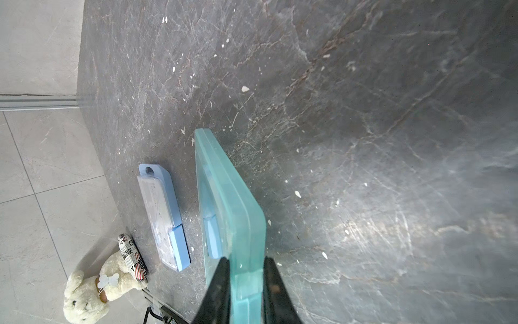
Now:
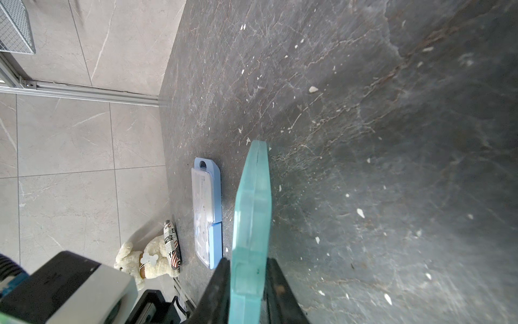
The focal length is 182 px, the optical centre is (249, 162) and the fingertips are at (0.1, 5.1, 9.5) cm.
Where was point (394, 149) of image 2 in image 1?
[314, 139]
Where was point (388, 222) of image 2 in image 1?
[317, 197]
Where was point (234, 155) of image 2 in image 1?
[181, 156]
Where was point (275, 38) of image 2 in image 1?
[201, 35]
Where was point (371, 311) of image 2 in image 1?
[315, 267]
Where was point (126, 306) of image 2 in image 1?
out of view
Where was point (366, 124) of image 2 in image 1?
[291, 120]
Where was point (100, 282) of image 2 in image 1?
out of view
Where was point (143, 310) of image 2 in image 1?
out of view
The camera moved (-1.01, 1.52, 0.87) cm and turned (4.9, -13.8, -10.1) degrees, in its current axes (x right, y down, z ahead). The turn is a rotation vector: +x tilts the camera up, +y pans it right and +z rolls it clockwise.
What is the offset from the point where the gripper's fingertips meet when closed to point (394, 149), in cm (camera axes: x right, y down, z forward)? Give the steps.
Same point in image 1: (314, 139)
Lens distortion: small
Corrected for the turn = (314, 139) rotated by (-4.9, 13.8, 10.1) degrees = (371, 170)
Disparity in x = 371 − 394 = -23 px
Pixels from centre = 371 − 249 = 122 px
Depth = (focal length × move right − pixels from centre × move ahead) / disparity = (182 × (-1.01) − 122 × 0.87) / (-23) = (-183.82 − 106.14) / (-23) = -289.96 / (-23) = 12.6 cm
Right of the camera = (x − centre x) × depth / focal length = (394 − 249) × 12.6 / 182 = 10.0 cm
Down from the camera = (y − centre y) × depth / focal length = (149 − 162) × 12.6 / 182 = -0.9 cm
From the fingertips = (right, down, depth) − fingertips = (10.0, -0.9, 12.6) − (0.1, 5.1, 9.5) = (9.9, -6.0, 3.1) cm
Between the fingers? no
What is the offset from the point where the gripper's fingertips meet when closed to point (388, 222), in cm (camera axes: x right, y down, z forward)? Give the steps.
Same point in image 1: (317, 197)
Lens distortion: small
Corrected for the turn = (317, 197) rotated by (-4.9, 13.8, 10.1) degrees = (365, 237)
Disparity in x = 365 − 388 = -23 px
Pixels from centre = 365 − 249 = 116 px
Depth = (focal length × move right − pixels from centre × move ahead) / disparity = (182 × (-1.01) − 116 × 0.87) / (-23) = (-183.82 − 100.92) / (-23) = -284.74 / (-23) = 12.4 cm
Right of the camera ≈ 9.5 cm
Down from the camera ≈ 3.8 cm
From the fingertips = (right, down, depth) − fingertips = (9.5, 3.8, 12.4) − (0.1, 5.1, 9.5) = (9.4, -1.3, 2.9) cm
Between the fingers? no
